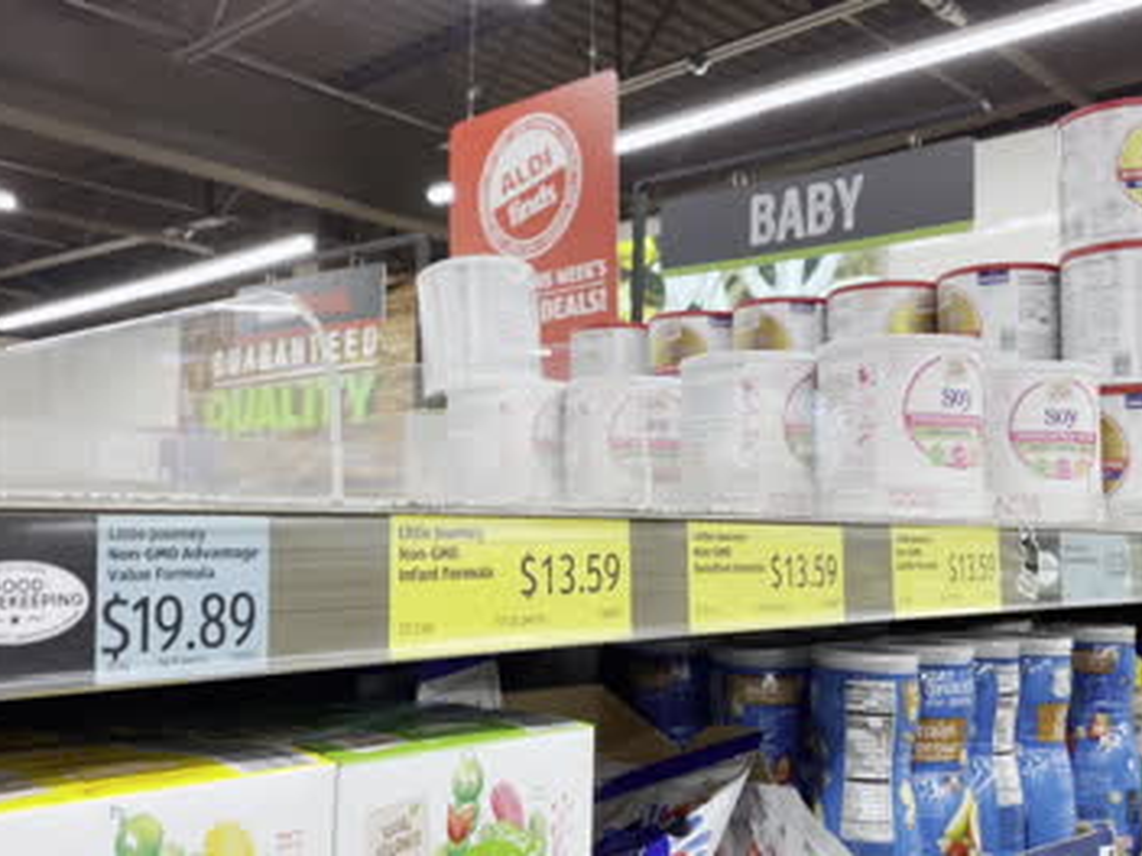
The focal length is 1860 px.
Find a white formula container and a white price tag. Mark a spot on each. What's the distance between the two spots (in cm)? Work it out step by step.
White formula container: at (903, 429), depth ≈ 128.9 cm
White price tag: at (180, 598), depth ≈ 83.3 cm
Offset across the image ≈ 41.0 cm
Depth offset = 128.9 - 83.3 = 45.6 cm
Distance = sqrt(offset across the image^2 + depth offset^2) = sqrt(41.0^2 + 45.6^2) = 61.3 cm
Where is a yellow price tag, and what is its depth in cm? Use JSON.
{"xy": [507, 585], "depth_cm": 95.2}
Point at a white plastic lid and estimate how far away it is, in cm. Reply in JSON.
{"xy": [900, 345], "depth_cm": 129.9}
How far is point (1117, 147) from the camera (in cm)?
157.7
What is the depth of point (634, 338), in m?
1.603
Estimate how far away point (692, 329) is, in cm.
157.1
